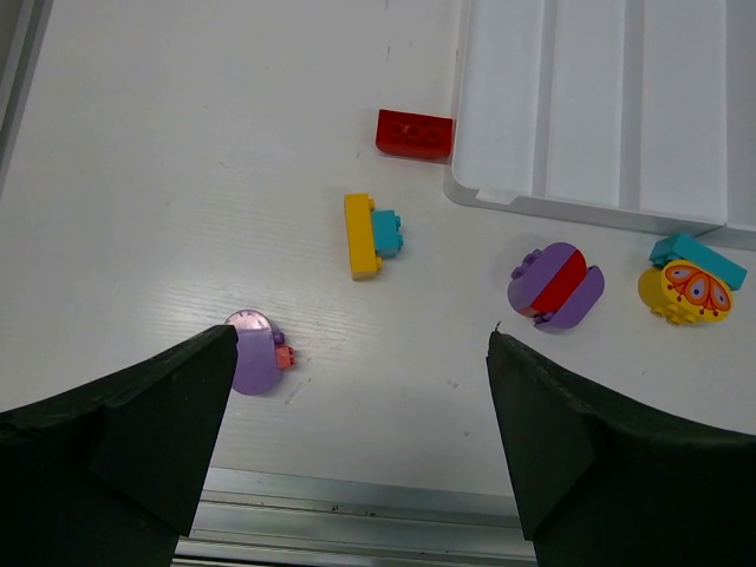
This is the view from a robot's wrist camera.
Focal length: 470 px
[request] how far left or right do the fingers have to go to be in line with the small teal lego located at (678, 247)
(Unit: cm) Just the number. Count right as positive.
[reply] 25
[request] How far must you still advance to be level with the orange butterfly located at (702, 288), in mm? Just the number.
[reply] 156
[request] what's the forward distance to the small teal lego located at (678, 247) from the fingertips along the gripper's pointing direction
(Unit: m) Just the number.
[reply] 0.19
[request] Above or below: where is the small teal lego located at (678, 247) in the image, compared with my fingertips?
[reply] above
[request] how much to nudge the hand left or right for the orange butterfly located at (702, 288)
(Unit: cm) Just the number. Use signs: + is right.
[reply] 27
